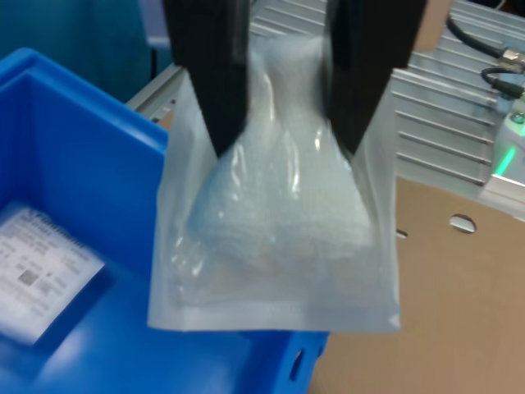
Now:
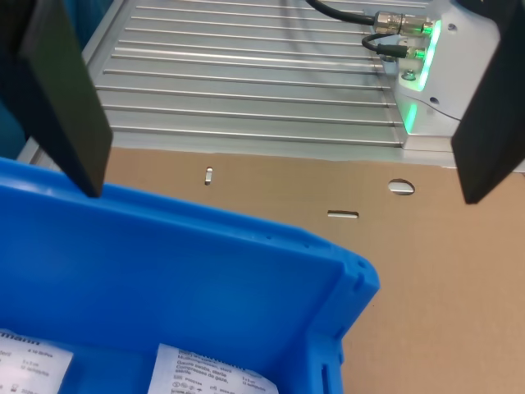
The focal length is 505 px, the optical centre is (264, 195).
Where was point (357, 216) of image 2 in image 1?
[405, 236]
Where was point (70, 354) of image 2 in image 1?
[102, 263]
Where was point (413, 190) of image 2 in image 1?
[473, 229]
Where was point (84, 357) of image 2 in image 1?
[116, 272]
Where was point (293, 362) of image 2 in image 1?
[278, 337]
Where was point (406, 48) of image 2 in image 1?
[522, 89]
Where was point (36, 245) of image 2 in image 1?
[99, 168]
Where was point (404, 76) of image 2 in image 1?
[512, 117]
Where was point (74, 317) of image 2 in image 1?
[116, 236]
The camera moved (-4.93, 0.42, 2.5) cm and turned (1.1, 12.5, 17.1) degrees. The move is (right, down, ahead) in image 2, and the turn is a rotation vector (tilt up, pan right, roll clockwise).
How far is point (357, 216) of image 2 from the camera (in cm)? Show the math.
In image 1: (405, 236)
Lens distortion: small
With the camera's turn undone = (405, 236) rotated by (-1.1, -12.5, -17.1) degrees = (300, 218)
Shift in x = 300 - 357 = -57 px
Pixels from centre = 300 - 264 = 36 px
Depth = (focal length · move right - pixels from centre · move ahead) / shift = (505 · (-4.93) - 36 · 2.5) / (-57) = (-2489.65 - 90) / (-57) = -2579.65 / (-57) = 45.3 cm
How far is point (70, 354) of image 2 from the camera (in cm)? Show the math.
In image 1: (102, 263)
Lens distortion: small
With the camera's turn undone = (102, 263) rotated by (-1.1, -12.5, -17.1) degrees = (3, 346)
Shift in x = 3 - 70 = -67 px
Pixels from centre = 3 - 264 = -261 px
Depth = (focal length · move right - pixels from centre · move ahead) / shift = (505 · (-4.93) - (-261) · 2.5) / (-67) = (-2489.65 - (-652.5)) / (-67) = -1837.15 / (-67) = 27.4 cm
